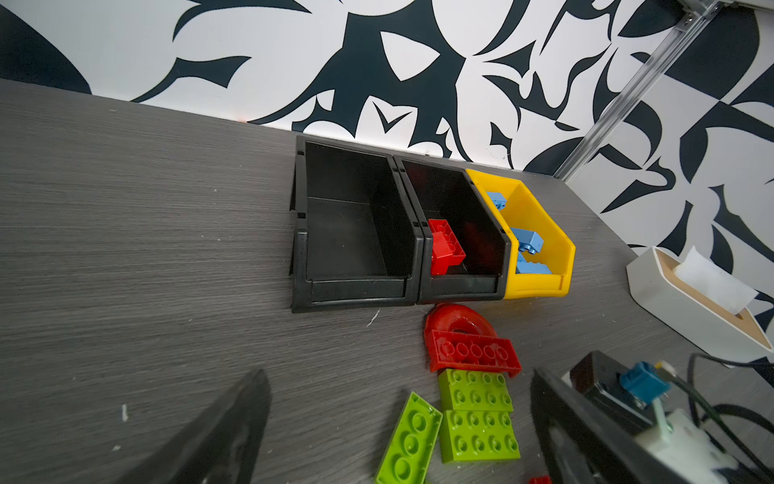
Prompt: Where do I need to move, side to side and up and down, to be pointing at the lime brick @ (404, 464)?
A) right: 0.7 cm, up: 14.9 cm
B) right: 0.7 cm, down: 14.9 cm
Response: B

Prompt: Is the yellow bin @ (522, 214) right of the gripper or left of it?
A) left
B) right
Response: B

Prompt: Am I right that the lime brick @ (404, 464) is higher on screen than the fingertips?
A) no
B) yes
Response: A

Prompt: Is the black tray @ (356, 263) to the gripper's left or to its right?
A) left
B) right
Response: A

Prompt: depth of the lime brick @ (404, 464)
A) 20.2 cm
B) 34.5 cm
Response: A

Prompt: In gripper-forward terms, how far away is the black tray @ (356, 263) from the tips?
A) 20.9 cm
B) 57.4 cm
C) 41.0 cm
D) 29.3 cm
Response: A

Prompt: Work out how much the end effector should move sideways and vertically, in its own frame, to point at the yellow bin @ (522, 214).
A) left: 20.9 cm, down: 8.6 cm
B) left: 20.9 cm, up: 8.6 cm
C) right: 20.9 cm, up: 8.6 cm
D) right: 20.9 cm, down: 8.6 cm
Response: D

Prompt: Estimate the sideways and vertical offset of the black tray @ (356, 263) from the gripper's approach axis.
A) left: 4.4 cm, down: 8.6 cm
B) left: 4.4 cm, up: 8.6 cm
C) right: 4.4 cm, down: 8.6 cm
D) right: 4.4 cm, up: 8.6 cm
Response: A

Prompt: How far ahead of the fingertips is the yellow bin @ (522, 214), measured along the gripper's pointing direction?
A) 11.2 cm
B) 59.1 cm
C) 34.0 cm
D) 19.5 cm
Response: C

